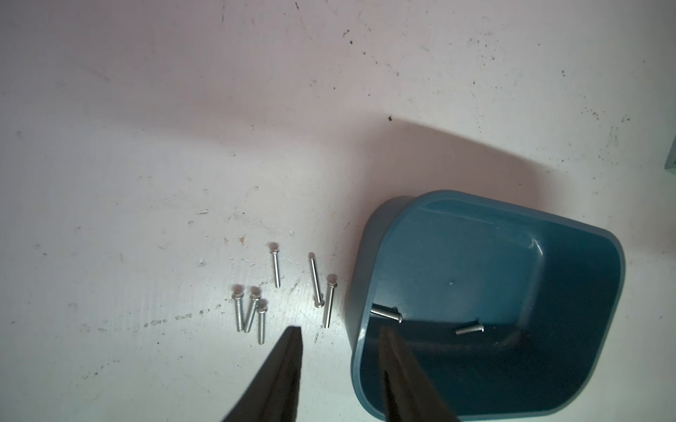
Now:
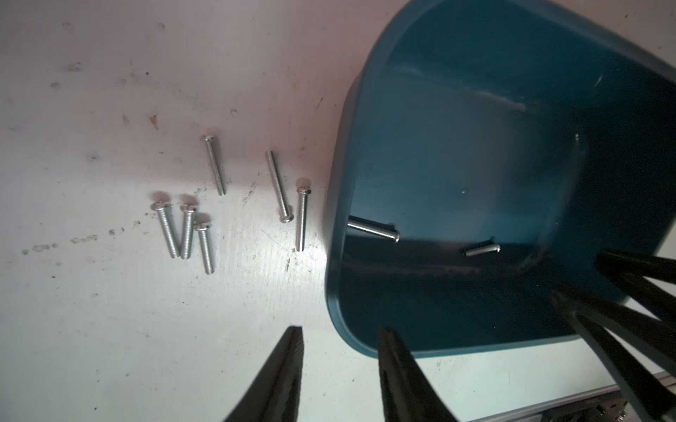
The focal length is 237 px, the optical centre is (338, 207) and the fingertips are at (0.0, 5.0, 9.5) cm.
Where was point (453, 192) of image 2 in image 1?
[444, 284]
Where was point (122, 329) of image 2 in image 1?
[192, 385]
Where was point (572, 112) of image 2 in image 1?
[532, 228]
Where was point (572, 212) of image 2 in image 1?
[541, 301]
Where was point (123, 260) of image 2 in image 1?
[204, 332]
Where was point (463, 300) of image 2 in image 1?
[454, 374]
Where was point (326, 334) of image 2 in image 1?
[342, 397]
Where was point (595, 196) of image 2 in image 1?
[558, 289]
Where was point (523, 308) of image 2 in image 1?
[505, 384]
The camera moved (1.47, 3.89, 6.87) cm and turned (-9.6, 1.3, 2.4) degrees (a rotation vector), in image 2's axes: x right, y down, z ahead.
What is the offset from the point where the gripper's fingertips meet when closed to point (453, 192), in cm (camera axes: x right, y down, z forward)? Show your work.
In image 1: (444, 284)
Lens distortion: small, but non-square pixels can throw off triangulation
Depth ≈ 18.5 cm
Right of the camera = (x − centre x) × depth ÷ focal length = (453 − 338) × 18.5 ÷ 237 = 9.0 cm
Down from the camera = (y − centre y) × depth ÷ focal length = (192 − 207) × 18.5 ÷ 237 = -1.2 cm
Offset = (right, down, depth) − fingertips = (9.0, -1.2, 18.5) − (0.0, 5.0, 9.5) = (9.0, -6.2, 9.0) cm
Between the fingers? no
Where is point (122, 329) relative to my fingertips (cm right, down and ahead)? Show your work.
In image 1: (192, 385)
Lens distortion: small
With the camera's turn undone = (192, 385) rotated by (9.6, -1.3, -2.4) degrees = (206, 336)
Parallax in x = 206 − 122 = 84 px
Pixels from centre = 206 − 338 = -132 px
Depth = (focal length × move right − pixels from centre × move ahead) ÷ parallax = (237 × 1.47 − (-132) × 6.87) ÷ 84 = (348.39 − (-906.84)) ÷ 84 = 1255.23 ÷ 84 = 14.9 cm
Right of the camera ≈ -13.7 cm
Down from the camera ≈ 7.3 cm
Offset = (right, down, depth) − fingertips = (-13.7, 7.3, 14.9) − (0.0, 5.0, 9.5) = (-13.7, 2.3, 5.4) cm
Between the fingers? no
